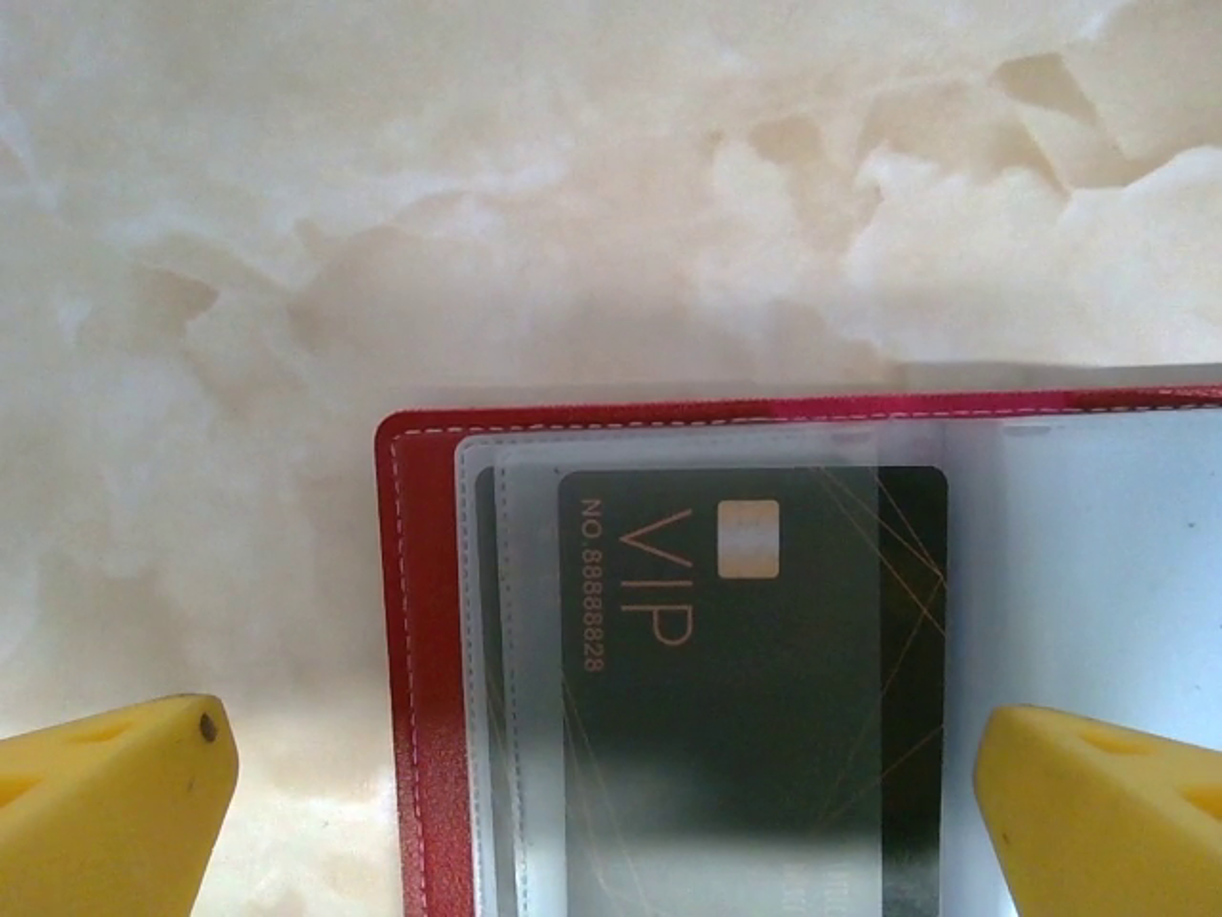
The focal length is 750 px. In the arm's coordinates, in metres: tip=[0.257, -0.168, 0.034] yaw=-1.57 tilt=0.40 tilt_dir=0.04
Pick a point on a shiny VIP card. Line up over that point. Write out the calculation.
Shiny VIP card: at (755, 650)
Spot straight below the gripper: (606, 692)
Gap right in the picture ≈ 0.021 m
Gap up in the picture ≈ 0.007 m
Picture right, in the arm's axes = (cos(yaw), sin(yaw)) = (cos(-1.57), sin(-1.57)) = (0.001, -1.000)
Picture up, in the arm's axes = (-sin(yaw), cos(yaw)) = (1.000, 0.001)
Move = gap right * picture right + gap up * picture up = 0.021 * (0.001, -1.000) + 0.007 * (1.000, 0.001) = (0.007, -0.021) m
Target = tip + move = (0.257, -0.168) + (0.007, -0.021) = (0.264, -0.189) m
Length of the move = sqrt(0.007^2 + (-0.021)^2) = 0.022 m
Lined up before the move (within 0.02 m)? 0.022 >= 0.02, so no
